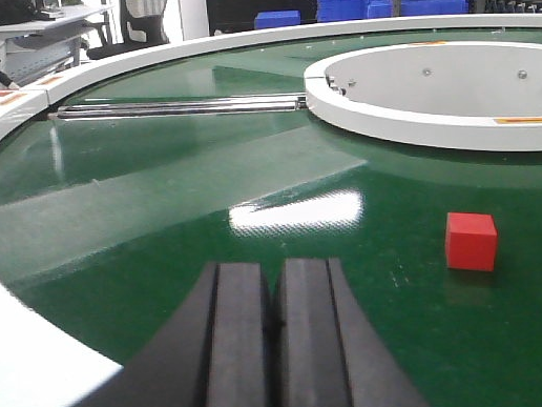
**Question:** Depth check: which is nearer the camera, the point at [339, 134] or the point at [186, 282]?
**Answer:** The point at [186, 282]

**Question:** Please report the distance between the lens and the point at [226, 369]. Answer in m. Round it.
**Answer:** 0.09 m

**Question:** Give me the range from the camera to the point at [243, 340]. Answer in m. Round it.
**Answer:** 0.09 m

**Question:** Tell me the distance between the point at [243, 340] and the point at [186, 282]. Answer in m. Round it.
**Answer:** 0.36 m

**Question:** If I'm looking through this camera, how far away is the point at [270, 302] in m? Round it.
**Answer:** 0.10 m

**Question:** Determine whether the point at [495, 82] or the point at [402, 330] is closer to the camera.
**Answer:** The point at [402, 330]

